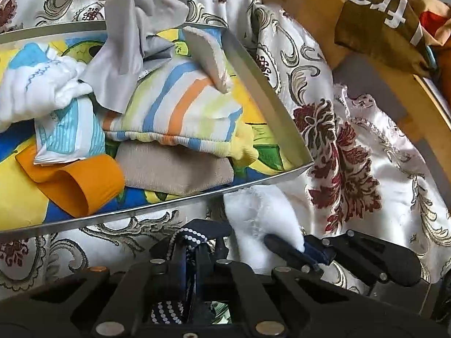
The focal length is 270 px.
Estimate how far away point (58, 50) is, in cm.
28.1
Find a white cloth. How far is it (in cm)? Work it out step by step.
Position in the image: (257, 210)
Endpoints: (236, 237), (297, 218)
Apparent size = √((297 − 236)² + (237 − 218)²) = 64 px
True size ≈ 5.6 cm
Depth = focal length × true size ÷ apparent size = 270 × 5.6 ÷ 64 = 23.6 cm
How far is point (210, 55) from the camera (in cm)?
24.2
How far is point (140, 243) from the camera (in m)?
0.226
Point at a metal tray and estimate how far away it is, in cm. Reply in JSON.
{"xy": [277, 117], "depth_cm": 31.4}
